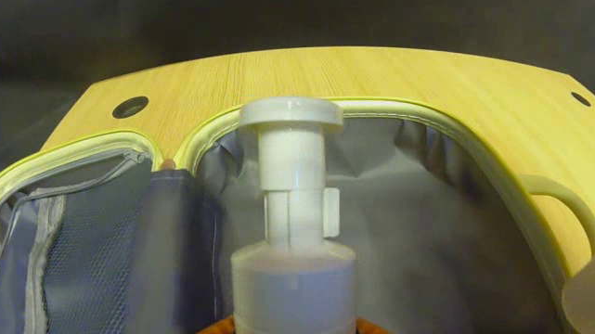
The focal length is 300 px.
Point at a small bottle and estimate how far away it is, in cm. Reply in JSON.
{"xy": [296, 268], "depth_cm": 8.6}
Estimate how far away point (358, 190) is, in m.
0.257
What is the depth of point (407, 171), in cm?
25.1
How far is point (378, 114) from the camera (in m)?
0.229
